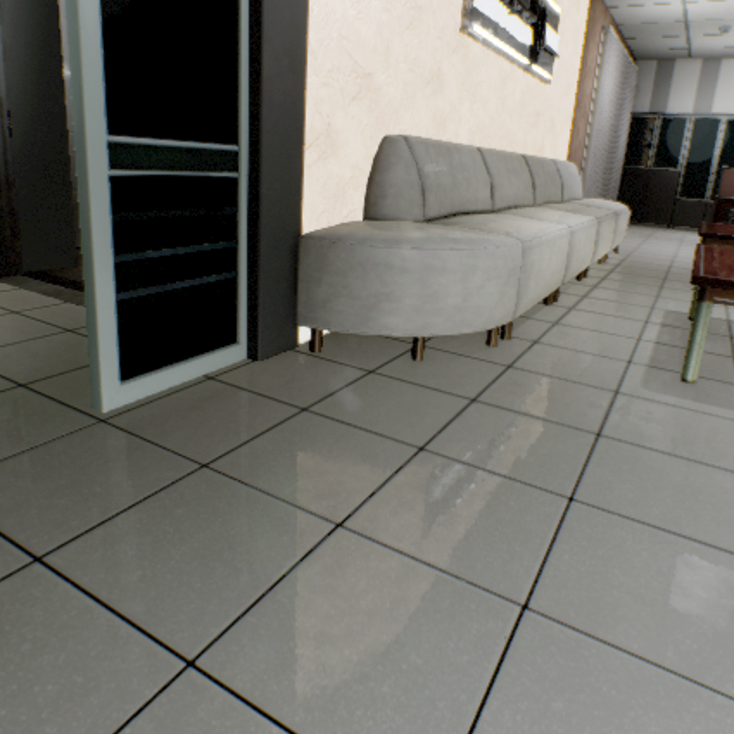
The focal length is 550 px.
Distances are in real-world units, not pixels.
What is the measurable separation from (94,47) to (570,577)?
6.67 ft

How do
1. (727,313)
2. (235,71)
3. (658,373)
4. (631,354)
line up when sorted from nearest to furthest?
(235,71) → (658,373) → (631,354) → (727,313)

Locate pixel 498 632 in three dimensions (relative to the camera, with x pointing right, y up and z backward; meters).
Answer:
(0.28, -0.55, -1.23)

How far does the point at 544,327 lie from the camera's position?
3449mm

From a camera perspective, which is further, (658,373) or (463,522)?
(658,373)

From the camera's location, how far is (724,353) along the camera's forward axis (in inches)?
124

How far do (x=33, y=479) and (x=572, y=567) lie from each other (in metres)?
1.49

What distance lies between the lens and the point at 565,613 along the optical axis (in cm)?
129

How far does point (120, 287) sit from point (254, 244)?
0.63m

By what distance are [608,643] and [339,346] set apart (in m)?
1.91

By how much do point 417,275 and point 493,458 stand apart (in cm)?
96

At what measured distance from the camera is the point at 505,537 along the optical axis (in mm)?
1521

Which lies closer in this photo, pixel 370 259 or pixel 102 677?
pixel 102 677

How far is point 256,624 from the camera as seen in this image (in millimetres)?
1225

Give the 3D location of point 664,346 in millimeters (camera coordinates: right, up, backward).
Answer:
(1756, 134, -3215)

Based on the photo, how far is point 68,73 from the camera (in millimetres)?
4530

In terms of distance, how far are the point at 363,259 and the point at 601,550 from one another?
1.52 meters

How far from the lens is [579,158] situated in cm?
779

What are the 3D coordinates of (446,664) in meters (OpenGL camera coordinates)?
(0.16, -0.57, -1.16)

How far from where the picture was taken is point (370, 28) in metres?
2.73

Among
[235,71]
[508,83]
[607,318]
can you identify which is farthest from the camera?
[508,83]

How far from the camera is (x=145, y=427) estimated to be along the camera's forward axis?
1975 mm

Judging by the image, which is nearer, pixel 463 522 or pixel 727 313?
pixel 463 522
